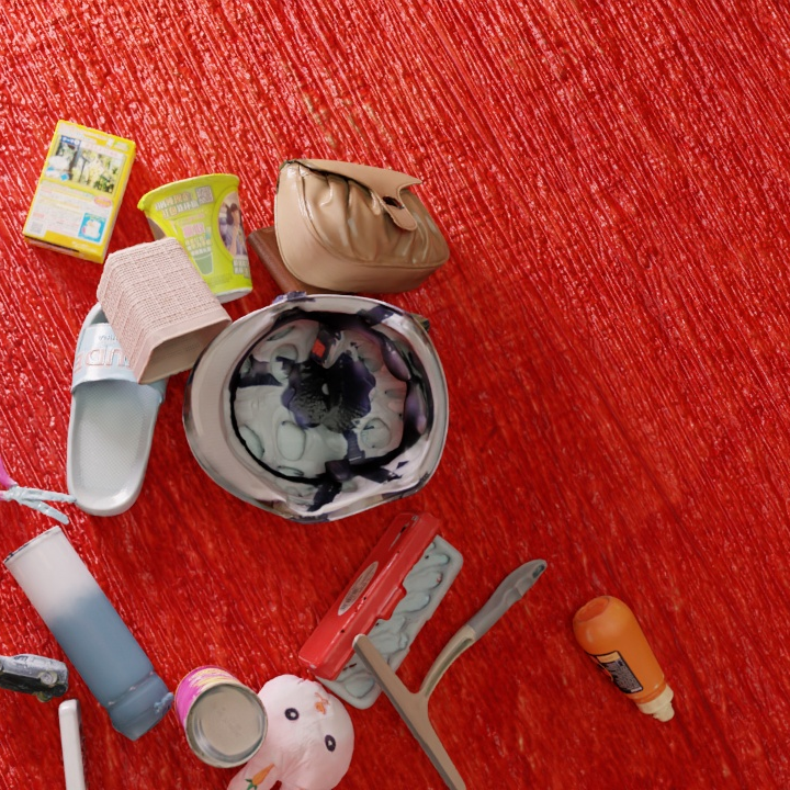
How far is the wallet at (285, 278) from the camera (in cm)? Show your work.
Opposite edges: (256, 229), (330, 293)
Real size across the line of sight ≈ 10.6 cm
Apparent size = √((330 − 256)² + (293 − 229)²) = 98 px
Focal length ≈ 1010 px
Depth = focal length × real size / apparent size = 1010 × 10.6 / 98 = 109.2 cm
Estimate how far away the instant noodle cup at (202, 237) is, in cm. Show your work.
Opposite edges: (204, 174), (221, 302)
Real size across the line of sight ≈ 13.7 cm
Apparent size = √((221 − 204)² + (302 − 174)²) = 129 px
Depth = focal length × real size / apparent size = 1010 × 13.7 / 129 = 107.3 cm
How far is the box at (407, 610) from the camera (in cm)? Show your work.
Opposite edges: (435, 520), (318, 680)
Real size across the line of sight ≈ 20.6 cm
Apparent size = √((435 − 318)² + (680 − 520)²) = 198 px
Depth = focal length × real size / apparent size = 1010 × 20.6 / 198 = 105.1 cm
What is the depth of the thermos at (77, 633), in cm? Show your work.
Opposite edges: (30, 540), (154, 725)
Real size across the line of sight ≈ 22.1 cm
Apparent size = √((154 − 30)² + (725 − 540)²) = 223 px
Depth = focal length × real size / apparent size = 1010 × 22.1 / 223 = 100.1 cm
